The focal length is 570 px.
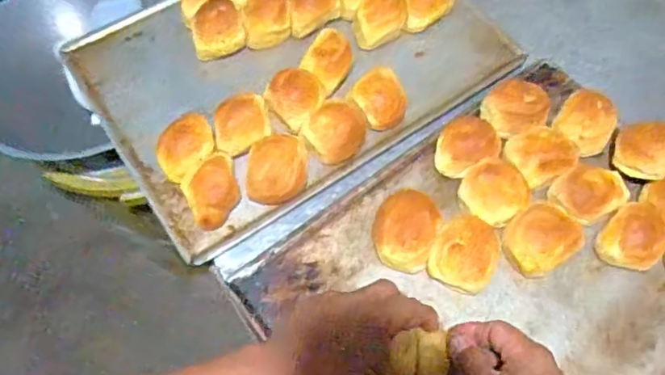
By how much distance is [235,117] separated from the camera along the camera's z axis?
59.2 cm

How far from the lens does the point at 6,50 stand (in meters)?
1.057

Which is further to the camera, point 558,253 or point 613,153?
point 613,153

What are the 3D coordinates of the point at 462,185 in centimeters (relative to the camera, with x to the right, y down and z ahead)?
(13.4, -0.2, 57.9)

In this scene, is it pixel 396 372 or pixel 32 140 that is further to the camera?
pixel 32 140

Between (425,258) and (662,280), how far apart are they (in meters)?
0.228

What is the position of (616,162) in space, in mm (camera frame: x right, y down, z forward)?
(299, -27, 594)

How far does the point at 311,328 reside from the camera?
43.0 cm

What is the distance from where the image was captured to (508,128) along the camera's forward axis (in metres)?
0.604

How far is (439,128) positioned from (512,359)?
0.278 meters

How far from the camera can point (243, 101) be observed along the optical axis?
59.1 centimetres

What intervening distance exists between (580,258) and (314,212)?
266mm

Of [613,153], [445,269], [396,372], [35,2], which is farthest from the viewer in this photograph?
[35,2]

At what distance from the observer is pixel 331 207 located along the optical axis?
58.5cm

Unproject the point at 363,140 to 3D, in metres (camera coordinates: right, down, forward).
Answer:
(0.034, -0.051, 0.613)

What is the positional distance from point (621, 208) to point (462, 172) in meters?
0.157

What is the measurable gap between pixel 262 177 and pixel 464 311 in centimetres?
23.6

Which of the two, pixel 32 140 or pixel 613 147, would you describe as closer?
pixel 613 147

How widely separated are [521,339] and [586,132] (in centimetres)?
27.2

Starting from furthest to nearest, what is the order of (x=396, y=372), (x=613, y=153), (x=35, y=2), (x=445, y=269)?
(x=35, y=2), (x=613, y=153), (x=445, y=269), (x=396, y=372)

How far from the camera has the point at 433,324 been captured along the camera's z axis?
470 millimetres

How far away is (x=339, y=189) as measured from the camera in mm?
593

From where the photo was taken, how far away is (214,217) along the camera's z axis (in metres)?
0.570
